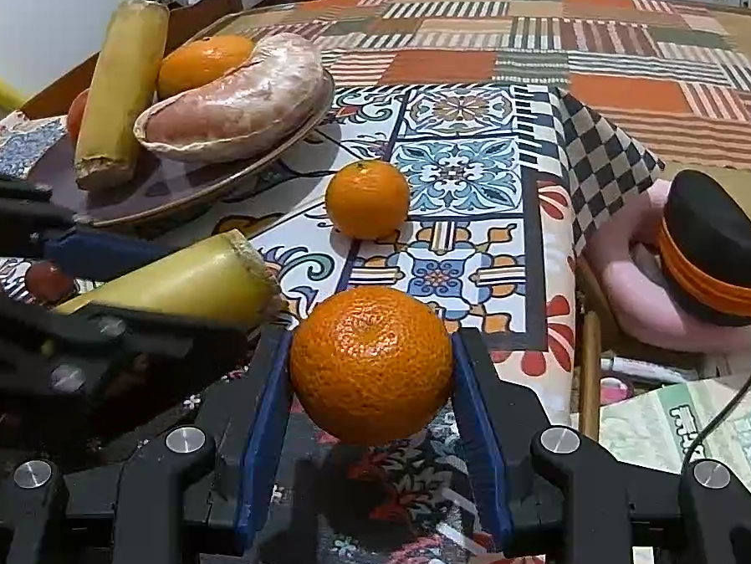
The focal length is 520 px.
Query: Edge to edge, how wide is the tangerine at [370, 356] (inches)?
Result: 1.4 inches
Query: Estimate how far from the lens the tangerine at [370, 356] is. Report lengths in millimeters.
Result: 103 millimeters
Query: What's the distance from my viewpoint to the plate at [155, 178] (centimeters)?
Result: 26.7 centimeters
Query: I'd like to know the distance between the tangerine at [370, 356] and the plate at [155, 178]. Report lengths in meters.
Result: 0.207 meters
